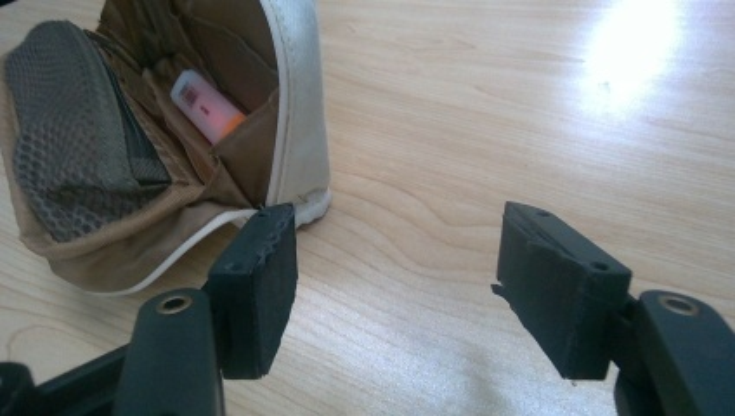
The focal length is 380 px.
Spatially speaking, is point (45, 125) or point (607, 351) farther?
point (45, 125)

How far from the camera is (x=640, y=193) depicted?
0.554 ft

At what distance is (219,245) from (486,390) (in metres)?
0.130

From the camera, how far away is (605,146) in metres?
0.190

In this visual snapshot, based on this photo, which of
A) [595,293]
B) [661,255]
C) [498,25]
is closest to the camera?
[595,293]

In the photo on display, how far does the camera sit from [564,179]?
0.179 meters

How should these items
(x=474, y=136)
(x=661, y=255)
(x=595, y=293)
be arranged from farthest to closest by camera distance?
(x=474, y=136) → (x=661, y=255) → (x=595, y=293)

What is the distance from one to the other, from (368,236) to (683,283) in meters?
0.124

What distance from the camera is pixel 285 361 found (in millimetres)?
139

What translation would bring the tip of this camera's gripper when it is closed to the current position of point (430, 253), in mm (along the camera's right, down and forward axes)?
(18, 13, 49)

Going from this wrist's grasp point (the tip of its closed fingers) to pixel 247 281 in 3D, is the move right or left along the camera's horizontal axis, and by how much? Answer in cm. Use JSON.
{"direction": "left", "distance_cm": 3.0}

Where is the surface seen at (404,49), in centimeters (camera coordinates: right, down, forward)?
(2.8, -11.8, 27.9)

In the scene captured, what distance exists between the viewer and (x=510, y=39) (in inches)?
10.71

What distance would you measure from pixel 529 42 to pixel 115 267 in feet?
0.920

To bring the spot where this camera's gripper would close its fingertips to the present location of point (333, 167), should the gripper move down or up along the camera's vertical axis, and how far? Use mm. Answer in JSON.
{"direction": "up", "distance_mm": 28}

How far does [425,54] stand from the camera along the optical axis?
0.271 m

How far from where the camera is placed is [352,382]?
0.434ft

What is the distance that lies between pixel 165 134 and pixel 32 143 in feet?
0.153

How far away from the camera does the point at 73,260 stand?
0.131 m

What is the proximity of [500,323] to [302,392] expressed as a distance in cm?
7.6

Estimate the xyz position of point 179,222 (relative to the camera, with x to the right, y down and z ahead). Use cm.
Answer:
(-6.9, 0.6, 13.8)

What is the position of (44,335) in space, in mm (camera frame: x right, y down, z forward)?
(-135, 54, 157)

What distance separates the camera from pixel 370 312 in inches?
5.83

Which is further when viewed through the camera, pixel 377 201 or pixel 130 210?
pixel 377 201

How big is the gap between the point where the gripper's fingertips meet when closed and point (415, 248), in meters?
0.054

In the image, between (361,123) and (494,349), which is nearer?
(494,349)

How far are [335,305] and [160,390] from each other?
4.17 inches
